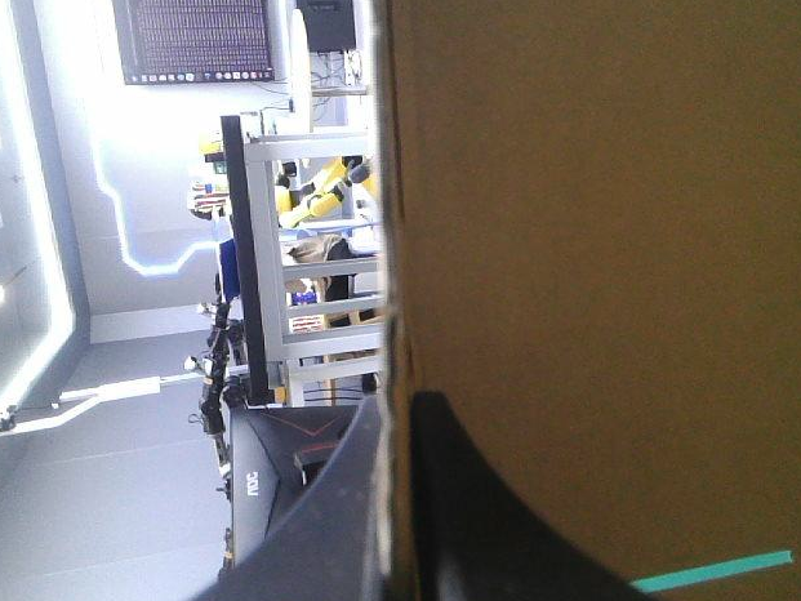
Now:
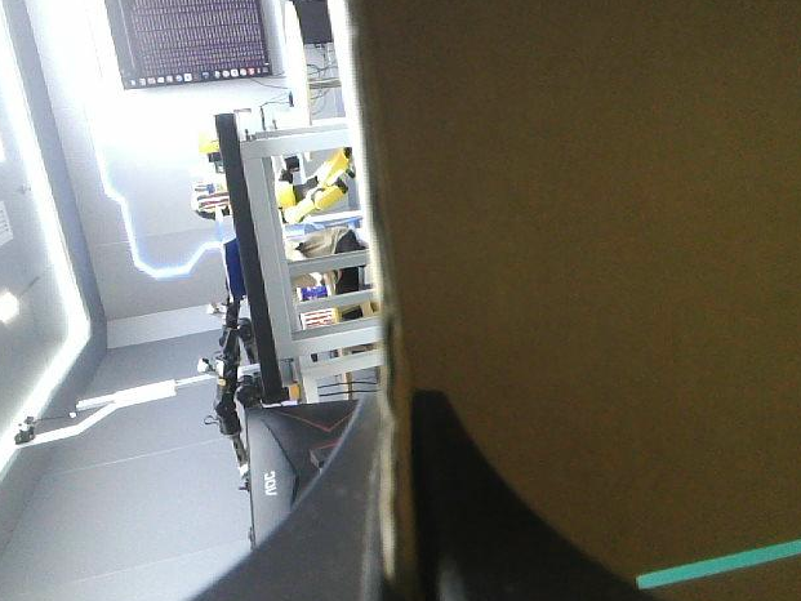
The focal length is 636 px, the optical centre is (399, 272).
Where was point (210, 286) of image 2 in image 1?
[199, 287]
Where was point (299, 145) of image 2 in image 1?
[301, 150]
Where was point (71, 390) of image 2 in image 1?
[51, 382]
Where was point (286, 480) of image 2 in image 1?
[269, 481]
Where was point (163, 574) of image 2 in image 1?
[133, 573]
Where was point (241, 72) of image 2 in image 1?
[243, 76]
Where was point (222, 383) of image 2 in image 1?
[209, 382]
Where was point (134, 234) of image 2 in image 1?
[125, 229]
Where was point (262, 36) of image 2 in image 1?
[266, 41]
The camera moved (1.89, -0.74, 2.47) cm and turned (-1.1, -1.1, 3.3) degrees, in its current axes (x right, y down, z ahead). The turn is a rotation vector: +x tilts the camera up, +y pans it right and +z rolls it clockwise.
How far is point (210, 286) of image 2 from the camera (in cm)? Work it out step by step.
Match in image 1: (199, 287)
Lens distortion: small
With the camera's turn undone = (199, 287) rotated by (1.1, 1.1, -3.3) degrees = (213, 286)
Disparity in x = 213 − 210 = 3 px, too small to triangulate
Depth by eye ≈ 576.7 cm
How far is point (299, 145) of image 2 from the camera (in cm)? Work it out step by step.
Match in image 1: (301, 150)
Lens distortion: small
With the camera's turn undone = (301, 150) rotated by (1.1, 1.1, -3.3) degrees = (306, 143)
Disparity in x = 306 − 299 = 7 px, too small to triangulate
Depth by eye ≈ 219.5 cm
